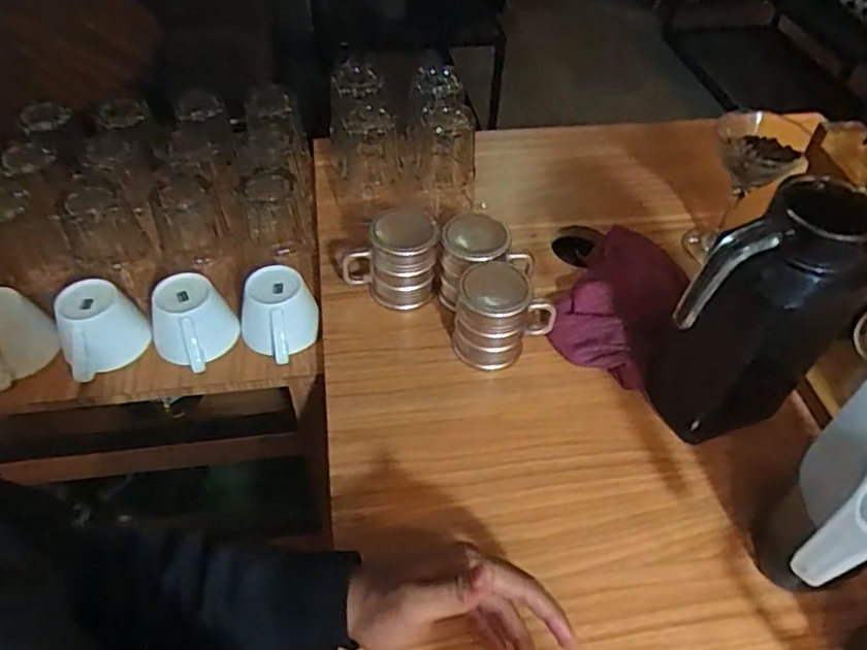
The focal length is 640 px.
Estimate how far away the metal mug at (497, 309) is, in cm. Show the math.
Endpoints: (502, 260), (502, 369)
Actual size: about 11.1 cm
Size in pixels = 369 - 260 = 109 px
Distance = focal length * actual size / size in pixels = 640 * 11.1 / 109 = 65.2 cm
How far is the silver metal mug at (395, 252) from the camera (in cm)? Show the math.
Endpoints: (395, 208), (394, 310)
Actual size: about 10.9 cm
Size in pixels = sqrt((395 - 394)^2 + (310 - 208)^2) = 102 px
Distance = focal length * actual size / size in pixels = 640 * 10.9 / 102 = 68.4 cm
